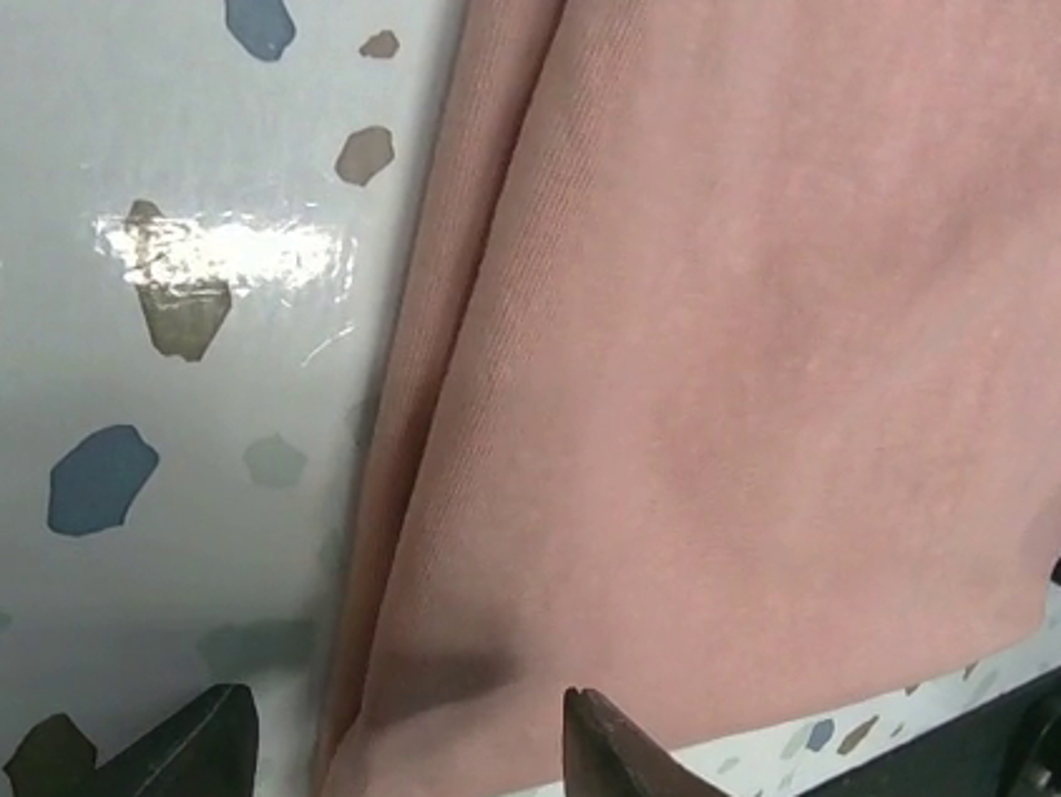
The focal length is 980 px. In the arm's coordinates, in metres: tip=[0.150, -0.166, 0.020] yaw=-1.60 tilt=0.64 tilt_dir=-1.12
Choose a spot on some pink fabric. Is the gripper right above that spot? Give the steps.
Pink fabric: pixel (820, 232)
Where the gripper would land: (387, 684)
Error right in the image ≈ 0.079 m
Error up in the image ≈ 0.059 m
Image right, in the arm's axes = (cos(yaw), sin(yaw)) = (cos(-1.60), sin(-1.60)) = (-0.029, -1.000)
Image up, in the arm's axes = (-sin(yaw), cos(yaw)) = (1.000, -0.029)
Move = error right × image right + error up × image up = 0.079 × (-0.029, -1.000) + 0.059 × (1.000, -0.029) = (0.057, -0.081) m
Goal = tip + move = (0.150, -0.166) + (0.057, -0.081) = (0.207, -0.247) m
Length of the move = √(0.057² + (-0.081)²) = 0.099 m
Lined up (within 0.02 m)? 0.099 ≥ 0.02, so no
